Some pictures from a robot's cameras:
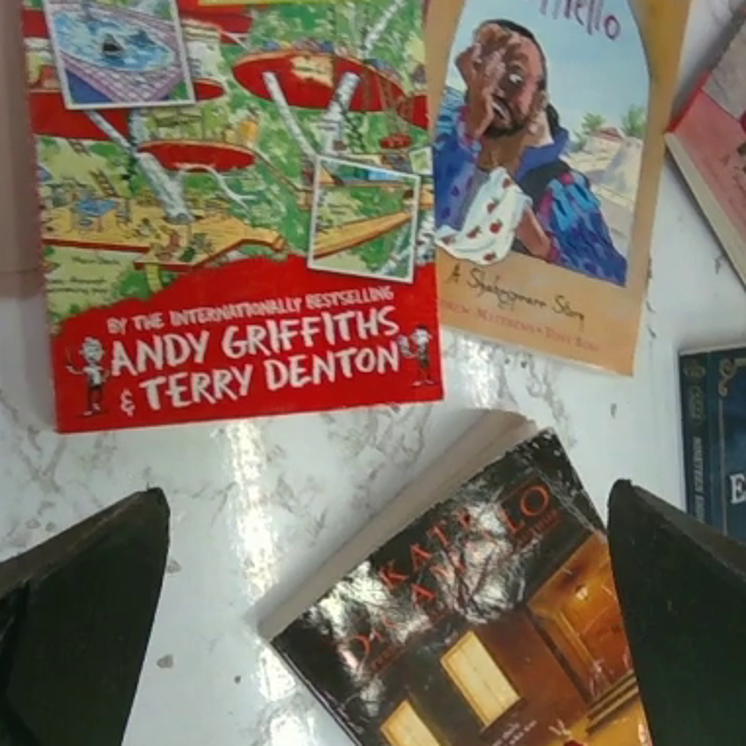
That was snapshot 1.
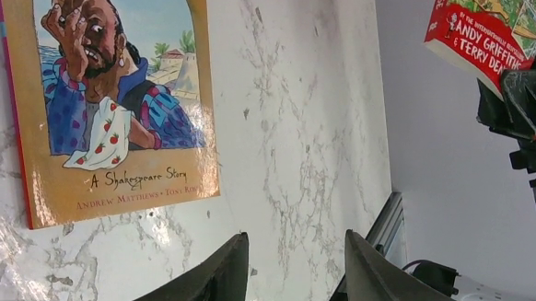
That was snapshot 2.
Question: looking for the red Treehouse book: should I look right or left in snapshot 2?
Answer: right

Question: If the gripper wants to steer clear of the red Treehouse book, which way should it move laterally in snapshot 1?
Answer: right

